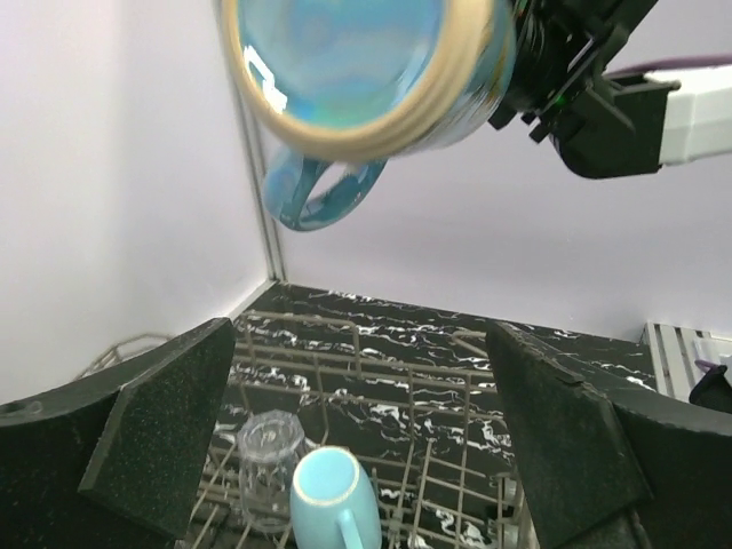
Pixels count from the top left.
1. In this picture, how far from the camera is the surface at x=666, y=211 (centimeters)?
Somewhere near 65.6 cm.
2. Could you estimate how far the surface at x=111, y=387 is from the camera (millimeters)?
Somewhere near 87 mm.
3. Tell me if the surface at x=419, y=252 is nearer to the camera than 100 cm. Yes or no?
yes
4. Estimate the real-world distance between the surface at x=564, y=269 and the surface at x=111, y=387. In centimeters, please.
They're about 77.4 cm apart.
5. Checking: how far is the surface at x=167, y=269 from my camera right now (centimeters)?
Roughly 73.1 cm from the viewpoint.
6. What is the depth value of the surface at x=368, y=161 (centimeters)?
Estimated at 14.2 cm.
